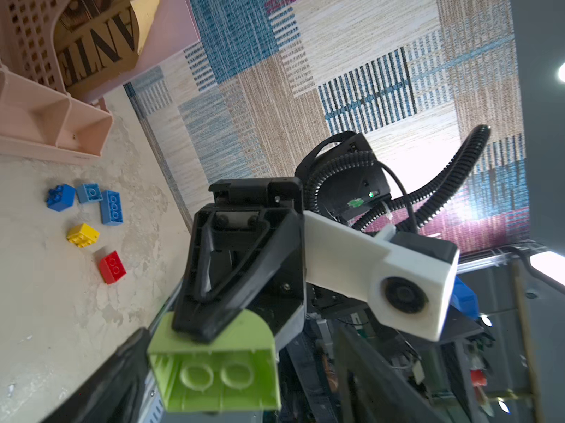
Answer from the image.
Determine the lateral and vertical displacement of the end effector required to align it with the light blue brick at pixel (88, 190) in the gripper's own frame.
In the end effector's frame, pointing the fingers straight at the light blue brick at pixel (88, 190) calls for a shift of 28.9 centimetres to the left and 8.4 centimetres down.
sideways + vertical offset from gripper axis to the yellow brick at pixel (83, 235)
In the end effector's frame, pointing the fingers straight at the yellow brick at pixel (83, 235) calls for a shift of 26.7 centimetres to the left and 12.8 centimetres down.
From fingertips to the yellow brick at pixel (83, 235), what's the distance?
Straight-line range from the fingertips to the yellow brick at pixel (83, 235): 39.5 centimetres.
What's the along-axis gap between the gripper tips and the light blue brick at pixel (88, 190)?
The gripper's remaining advance to be level with the light blue brick at pixel (88, 190) is 33.4 centimetres.
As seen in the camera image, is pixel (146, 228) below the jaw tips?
No.
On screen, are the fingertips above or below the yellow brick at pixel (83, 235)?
In the shot, the fingertips are below the yellow brick at pixel (83, 235).
